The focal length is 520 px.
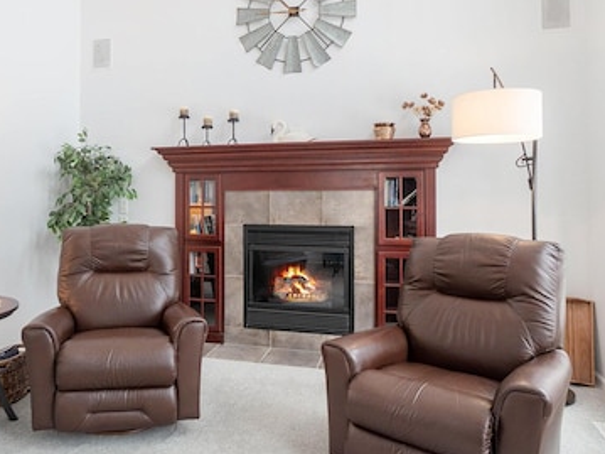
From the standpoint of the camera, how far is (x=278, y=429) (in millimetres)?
2872

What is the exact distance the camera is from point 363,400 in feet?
7.37

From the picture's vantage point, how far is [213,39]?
175 inches

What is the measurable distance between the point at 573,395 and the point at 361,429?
1.82 meters

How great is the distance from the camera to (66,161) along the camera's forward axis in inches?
165

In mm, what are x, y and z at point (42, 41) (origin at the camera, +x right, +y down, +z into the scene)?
(-2235, -1597, 4125)

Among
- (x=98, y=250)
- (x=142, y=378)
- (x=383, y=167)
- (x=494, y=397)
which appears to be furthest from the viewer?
(x=383, y=167)

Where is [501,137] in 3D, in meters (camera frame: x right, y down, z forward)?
(1.11, -0.51, 3.09)

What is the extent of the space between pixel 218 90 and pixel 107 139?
1.18m

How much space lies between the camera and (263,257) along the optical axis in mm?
4403

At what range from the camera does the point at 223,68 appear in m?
4.45

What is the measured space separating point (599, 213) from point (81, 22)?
4586 mm

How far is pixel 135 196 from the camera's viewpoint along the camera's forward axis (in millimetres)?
4475

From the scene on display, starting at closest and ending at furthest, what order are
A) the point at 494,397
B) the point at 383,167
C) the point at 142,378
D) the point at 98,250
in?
the point at 494,397, the point at 142,378, the point at 98,250, the point at 383,167

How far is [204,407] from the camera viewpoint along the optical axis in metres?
3.10

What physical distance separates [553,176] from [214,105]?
8.90ft

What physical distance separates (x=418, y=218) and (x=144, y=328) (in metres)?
2.25

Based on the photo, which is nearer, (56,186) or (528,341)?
(528,341)

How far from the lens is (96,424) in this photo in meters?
2.51

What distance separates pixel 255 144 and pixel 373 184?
0.99m

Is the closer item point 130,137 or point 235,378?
point 235,378

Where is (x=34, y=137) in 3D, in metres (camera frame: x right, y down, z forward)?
(-2.25, -0.75, 4.06)
